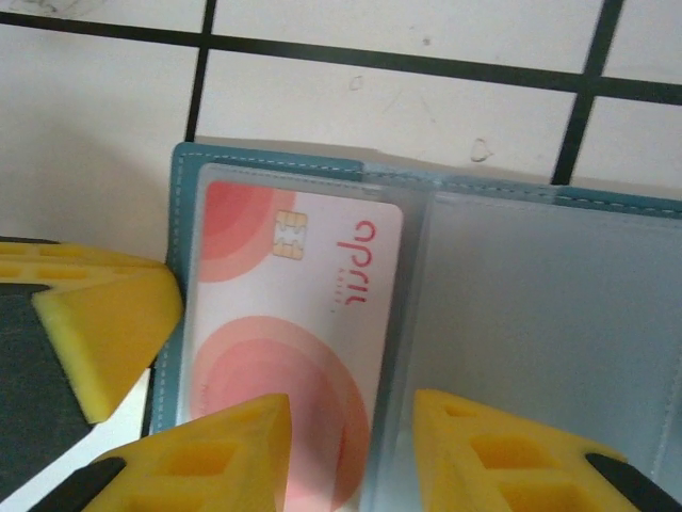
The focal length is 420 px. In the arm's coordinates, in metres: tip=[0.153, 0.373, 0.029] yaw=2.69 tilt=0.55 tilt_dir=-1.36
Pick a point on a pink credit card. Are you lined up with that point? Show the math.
Pink credit card: pixel (289, 320)
Where the gripper would land: (360, 403)
Error right in the picture ≈ -0.018 m
Error up in the picture ≈ 0.019 m
Picture right, in the arm's axes = (cos(yaw), sin(yaw)) = (cos(2.69), sin(2.69)) = (-0.900, 0.436)
Picture up, in the arm's axes = (-sin(yaw), cos(yaw)) = (-0.436, -0.900)
Move = error right × picture right + error up × picture up = -0.018 × (-0.900, 0.436) + 0.019 × (-0.436, -0.900) = (0.008, -0.025) m
Goal = tip + move = (0.153, 0.373) + (0.008, -0.025) = (0.161, 0.348) m
Length of the move = √(0.008² + (-0.025)²) = 0.026 m
Lined up (within 0.02 m)? 0.026 ≥ 0.02, so no
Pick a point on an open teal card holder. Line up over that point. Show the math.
Open teal card holder: pixel (534, 309)
Where the gripper would land: (360, 403)
Error right in the picture ≈ 0.038 m
Error up in the picture ≈ 0.023 m
Picture right, in the arm's axes = (cos(yaw), sin(yaw)) = (cos(2.69), sin(2.69)) = (-0.900, 0.436)
Picture up, in the arm's axes = (-sin(yaw), cos(yaw)) = (-0.436, -0.900)
Move = error right × picture right + error up × picture up = 0.038 × (-0.900, 0.436) + 0.023 × (-0.436, -0.900) = (-0.044, -0.004) m
Goal = tip + move = (0.153, 0.373) + (-0.044, -0.004) = (0.109, 0.369) m
Length of the move = √((-0.044)² + (-0.004)²) = 0.044 m
Already lined up (within 0.02 m)? 0.044 ≥ 0.02, so no
